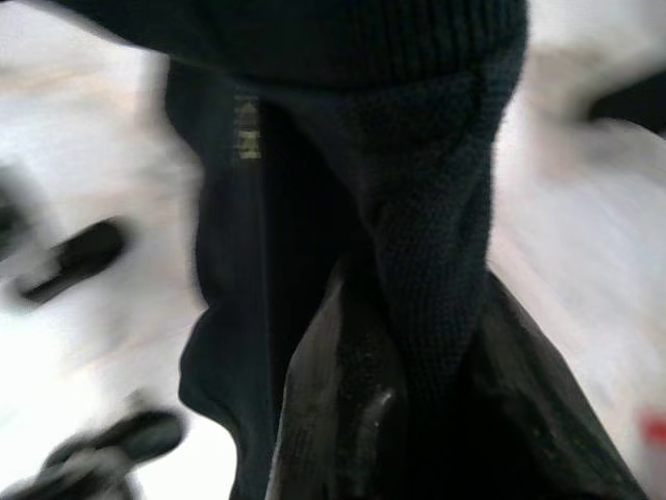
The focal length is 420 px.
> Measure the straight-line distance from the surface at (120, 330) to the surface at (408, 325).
Around 68 centimeters
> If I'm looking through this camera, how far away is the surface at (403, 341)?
Around 6 centimeters
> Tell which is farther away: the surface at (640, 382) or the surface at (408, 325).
The surface at (640, 382)
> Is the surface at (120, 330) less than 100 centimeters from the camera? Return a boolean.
True
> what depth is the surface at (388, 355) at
Around 6 centimeters
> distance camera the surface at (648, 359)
Around 89 centimeters
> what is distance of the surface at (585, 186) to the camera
Around 90 centimeters
